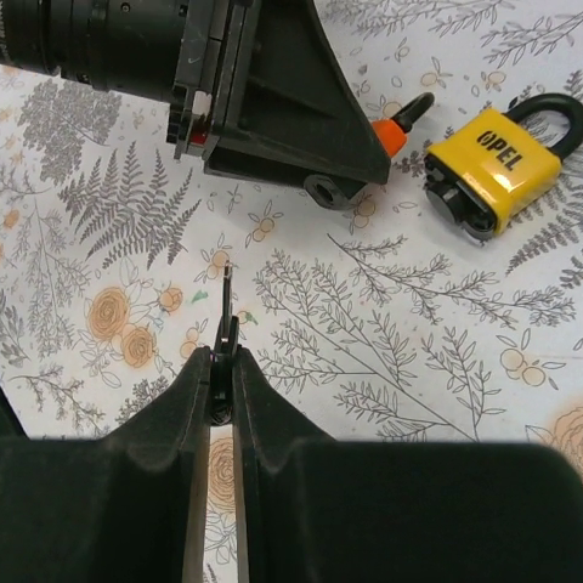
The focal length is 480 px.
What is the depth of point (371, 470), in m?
0.033
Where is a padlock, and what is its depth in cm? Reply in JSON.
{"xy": [490, 169], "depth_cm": 20.6}
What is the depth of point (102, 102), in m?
0.415
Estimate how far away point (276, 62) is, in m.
0.196
